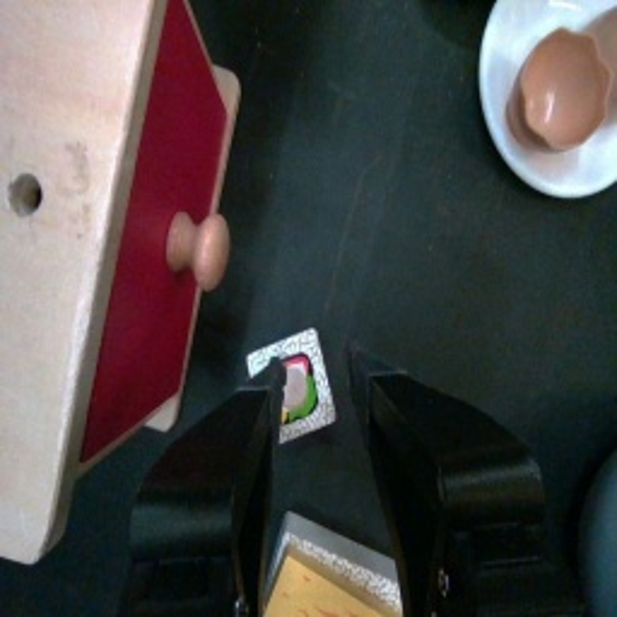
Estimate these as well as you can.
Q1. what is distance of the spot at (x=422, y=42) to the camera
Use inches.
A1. 9.4 inches.

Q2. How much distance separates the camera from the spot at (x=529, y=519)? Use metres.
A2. 0.072 metres.

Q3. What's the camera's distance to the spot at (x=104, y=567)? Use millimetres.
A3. 250 millimetres.

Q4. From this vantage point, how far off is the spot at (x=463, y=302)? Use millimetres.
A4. 241 millimetres.

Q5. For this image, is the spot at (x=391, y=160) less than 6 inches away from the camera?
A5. No.

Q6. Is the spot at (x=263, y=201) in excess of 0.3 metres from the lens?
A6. No.

